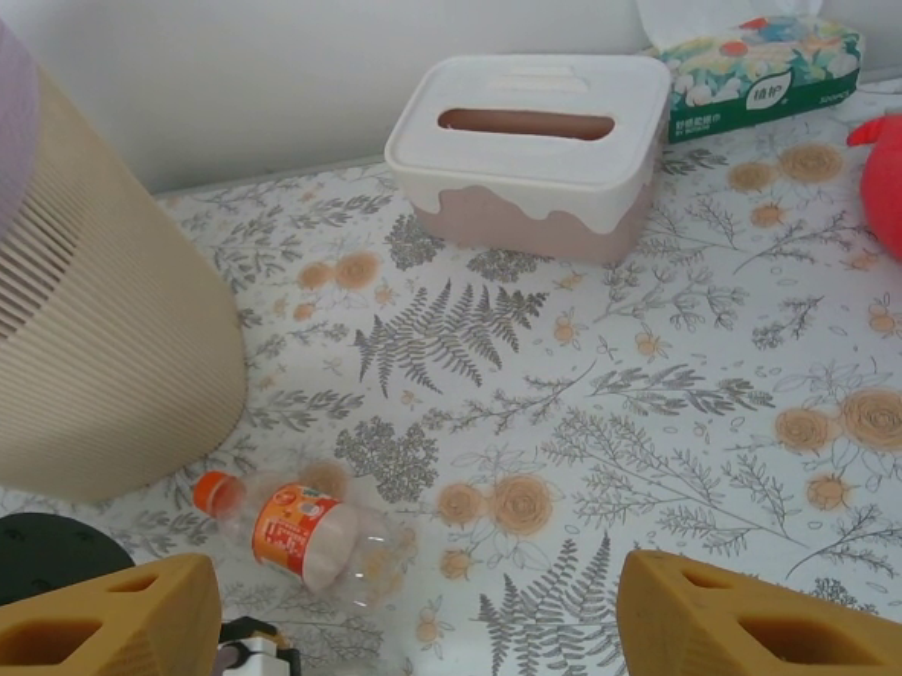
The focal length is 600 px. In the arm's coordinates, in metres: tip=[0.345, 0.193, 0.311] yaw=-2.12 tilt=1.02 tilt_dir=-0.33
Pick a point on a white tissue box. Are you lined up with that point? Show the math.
White tissue box: pixel (528, 145)
Going straight down, the gripper lands at: (588, 673)
Gap right in the image ~ 0.013 m (measured parallel to the ground, though from here the point appears left of the landing spot)
Gap up in the image ~ 0.323 m
Image right, in the arm's axes = (cos(yaw), sin(yaw)) = (cos(-2.12), sin(-2.12)) = (-0.522, -0.853)
Image up, in the arm's axes = (-sin(yaw), cos(yaw)) = (0.853, -0.522)
Move = gap right * image right + gap up * image up = 0.013 * (-0.522, -0.853) + 0.323 * (0.853, -0.522) = (0.269, -0.180) m
Goal = tip + move = (0.345, 0.193) + (0.269, -0.180) = (0.614, 0.013) m
Distance to move = sqrt(0.269**2 + (-0.180)**2) = 0.324 m
Lined up (within 0.02 m)? 0.324 >= 0.02, so no
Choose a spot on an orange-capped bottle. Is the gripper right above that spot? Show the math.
Orange-capped bottle: pixel (307, 542)
Going straight down, the gripper lands at: (588, 673)
Gap right in the image ~ -0.149 m
Gap up in the image ~ 0.072 m
Image right, in the arm's axes = (cos(yaw), sin(yaw)) = (cos(-2.12), sin(-2.12)) = (-0.522, -0.853)
Image up, in the arm's axes = (-sin(yaw), cos(yaw)) = (0.853, -0.522)
Move = gap right * image right + gap up * image up = -0.149 * (-0.522, -0.853) + 0.072 * (0.853, -0.522) = (0.139, 0.090) m
Goal = tip + move = (0.345, 0.193) + (0.139, 0.090) = (0.484, 0.283) m
Distance to move = sqrt(0.139**2 + 0.090**2) = 0.166 m
Lined up (within 0.02 m)? 0.166 >= 0.02, so no
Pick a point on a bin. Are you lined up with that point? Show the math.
Bin: pixel (63, 336)
Going straight down, the gripper lands at: (588, 673)
Gap right in the image ~ -0.247 m
Gap up in the image ~ 0.163 m
Image right, in the arm's axes = (cos(yaw), sin(yaw)) = (cos(-2.12), sin(-2.12)) = (-0.522, -0.853)
Image up, in the arm's axes = (-sin(yaw), cos(yaw)) = (0.853, -0.522)
Move = gap right * image right + gap up * image up = -0.247 * (-0.522, -0.853) + 0.163 * (0.853, -0.522) = (0.268, 0.126) m
Goal = tip + move = (0.345, 0.193) + (0.268, 0.126) = (0.613, 0.319) m
Distance to move = sqrt(0.268**2 + 0.126**2) = 0.296 m
Lined up (within 0.02 m)? 0.296 >= 0.02, so no
